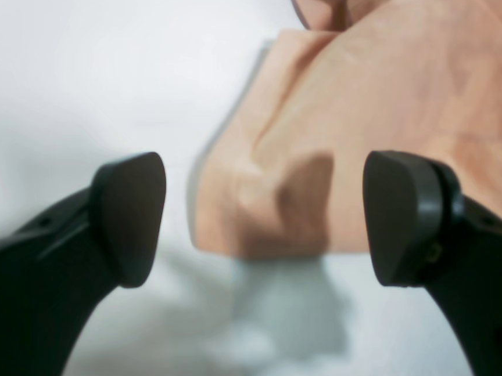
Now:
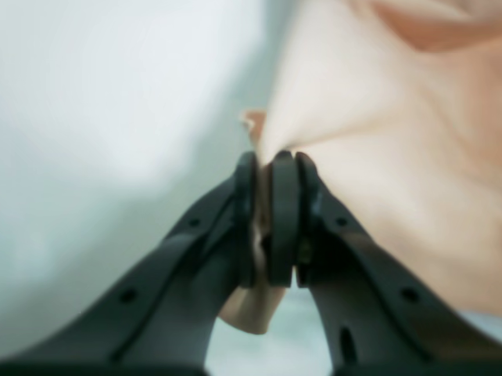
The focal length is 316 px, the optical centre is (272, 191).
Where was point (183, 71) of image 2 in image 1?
[60, 59]
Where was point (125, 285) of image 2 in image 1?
on the gripper
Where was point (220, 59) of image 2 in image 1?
[105, 49]
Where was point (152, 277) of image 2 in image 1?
on the gripper
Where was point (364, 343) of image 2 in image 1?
on the gripper
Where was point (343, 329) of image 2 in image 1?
on the gripper
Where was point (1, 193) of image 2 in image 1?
out of view
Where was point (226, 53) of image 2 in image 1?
[113, 42]
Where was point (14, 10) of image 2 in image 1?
out of view
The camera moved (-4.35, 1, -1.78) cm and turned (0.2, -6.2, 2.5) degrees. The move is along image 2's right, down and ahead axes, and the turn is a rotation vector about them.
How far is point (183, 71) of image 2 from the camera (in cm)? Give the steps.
In image 1: (60, 59)
Lens distortion: small
Corrected for the turn = (60, 59) rotated by (-0.2, 6.2, -2.5) degrees = (102, 77)
Shift in x = 102 - 183 = -81 px
Pixels from centre = 102 - 272 = -170 px
Depth = (focal length * move right - pixels from centre * move ahead) / shift = (316 * (-4.35) - (-170) * (-1.78)) / (-81) = (-1374.6 - 302.6) / (-81) = -1677.2 / (-81) = 20.7 cm
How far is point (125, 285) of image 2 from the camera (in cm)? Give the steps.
In image 1: it moves with the camera, so can't triangulate
Estimated depth ~ 6.4 cm
